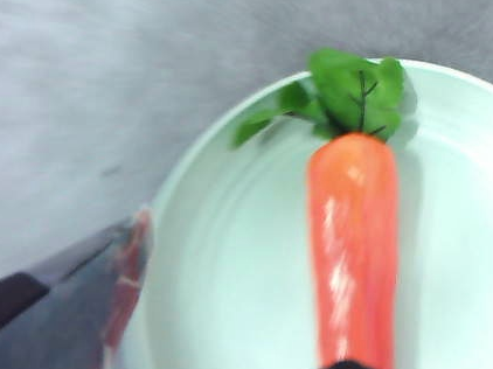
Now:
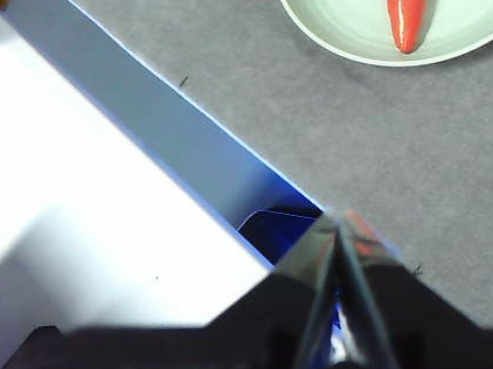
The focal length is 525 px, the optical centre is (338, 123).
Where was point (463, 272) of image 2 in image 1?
out of view
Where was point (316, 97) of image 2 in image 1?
out of view
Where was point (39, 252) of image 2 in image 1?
out of view
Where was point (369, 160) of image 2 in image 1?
out of view
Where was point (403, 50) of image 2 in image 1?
out of view
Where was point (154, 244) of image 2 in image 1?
out of view
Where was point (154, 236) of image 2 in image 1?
out of view
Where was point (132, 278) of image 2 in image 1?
out of view
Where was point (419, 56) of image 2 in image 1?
out of view
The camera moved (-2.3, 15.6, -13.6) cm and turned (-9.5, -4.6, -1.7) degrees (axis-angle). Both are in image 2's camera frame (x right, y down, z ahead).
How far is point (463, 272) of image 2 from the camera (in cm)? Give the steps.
In image 1: out of view, so can't triangulate
Estimated depth ≈ 30.9 cm
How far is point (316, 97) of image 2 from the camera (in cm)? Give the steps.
In image 1: out of view, so can't triangulate
Estimated depth ≈ 36.4 cm
